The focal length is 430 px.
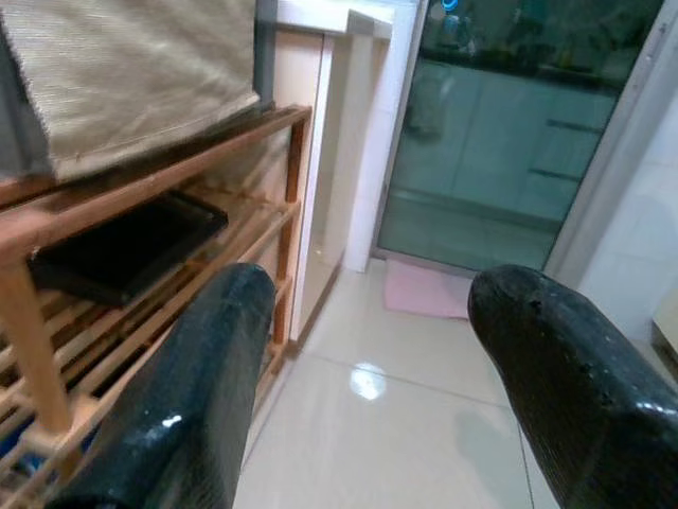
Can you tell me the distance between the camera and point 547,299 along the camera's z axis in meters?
0.076

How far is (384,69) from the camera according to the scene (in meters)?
1.175

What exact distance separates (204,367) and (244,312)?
0.017 metres

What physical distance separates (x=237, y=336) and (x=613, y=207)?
4.508ft

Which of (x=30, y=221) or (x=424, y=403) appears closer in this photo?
(x=30, y=221)

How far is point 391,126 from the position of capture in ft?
4.029

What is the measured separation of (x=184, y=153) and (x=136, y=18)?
5.36 inches

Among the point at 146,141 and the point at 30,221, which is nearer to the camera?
the point at 30,221

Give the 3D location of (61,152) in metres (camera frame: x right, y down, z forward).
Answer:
(-0.185, -0.067, 0.290)

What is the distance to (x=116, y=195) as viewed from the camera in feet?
1.120

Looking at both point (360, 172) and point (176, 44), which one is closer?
point (176, 44)

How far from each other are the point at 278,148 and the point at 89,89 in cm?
51.3

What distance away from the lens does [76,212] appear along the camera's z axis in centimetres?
30.6

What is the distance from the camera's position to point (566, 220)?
54.53 inches

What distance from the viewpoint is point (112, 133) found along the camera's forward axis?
1.063 feet

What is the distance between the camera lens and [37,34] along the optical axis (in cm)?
26.2

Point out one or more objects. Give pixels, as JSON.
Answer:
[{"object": "black tray", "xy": [128, 249]}]

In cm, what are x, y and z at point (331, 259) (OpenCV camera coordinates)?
(-1.3, 2.2, 116.0)
